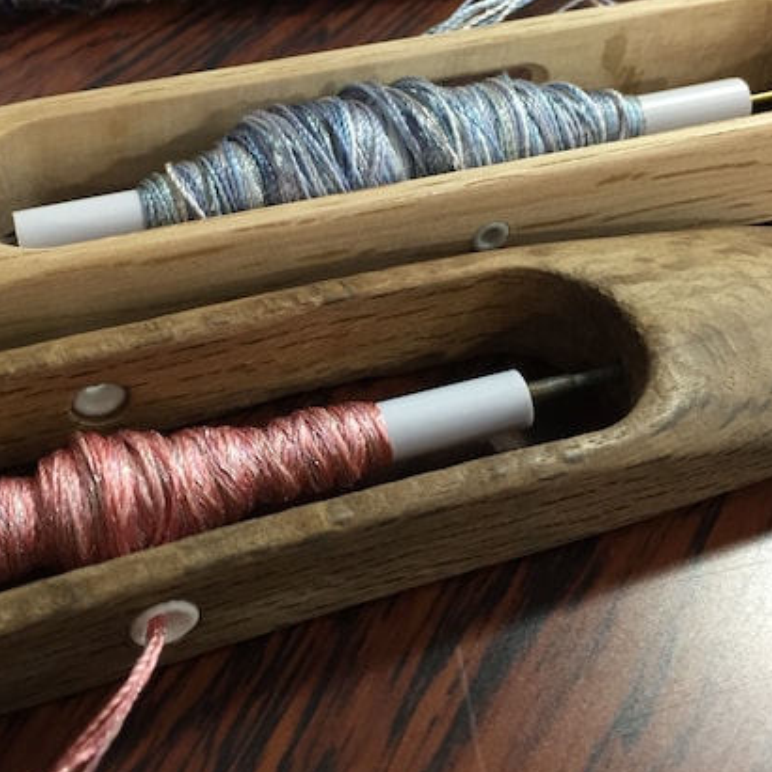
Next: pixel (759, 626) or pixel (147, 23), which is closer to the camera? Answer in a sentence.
Pixel (759, 626) is nearer.

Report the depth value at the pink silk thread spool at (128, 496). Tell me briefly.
About 22.7 cm.

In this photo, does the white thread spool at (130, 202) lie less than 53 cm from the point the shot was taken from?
yes

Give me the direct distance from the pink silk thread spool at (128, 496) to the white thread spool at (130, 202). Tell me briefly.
Roughly 4.7 cm in a straight line.

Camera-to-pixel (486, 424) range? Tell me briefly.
24.2 cm, roughly.

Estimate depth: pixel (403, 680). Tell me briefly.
Somewhere near 23.4 cm.

